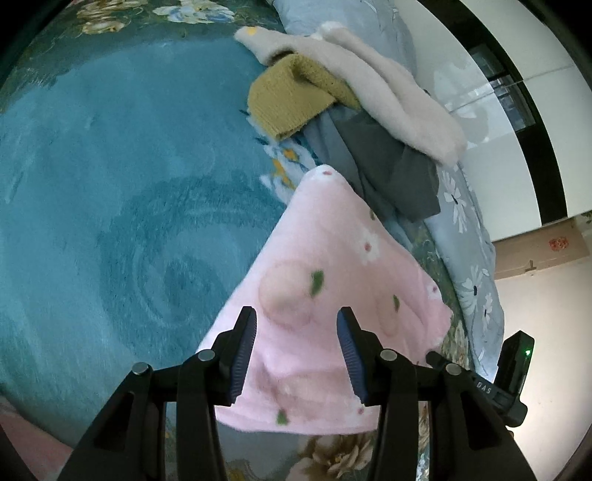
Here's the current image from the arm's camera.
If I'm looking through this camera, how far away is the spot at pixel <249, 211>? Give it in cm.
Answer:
22.1
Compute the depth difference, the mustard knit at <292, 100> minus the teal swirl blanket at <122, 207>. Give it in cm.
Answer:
9.8
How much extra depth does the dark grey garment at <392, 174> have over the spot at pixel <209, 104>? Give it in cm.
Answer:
4.7
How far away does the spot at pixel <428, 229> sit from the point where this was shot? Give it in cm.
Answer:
45.6
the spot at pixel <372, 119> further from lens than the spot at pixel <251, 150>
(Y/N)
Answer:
Y
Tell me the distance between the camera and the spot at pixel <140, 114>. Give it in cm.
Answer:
16.9
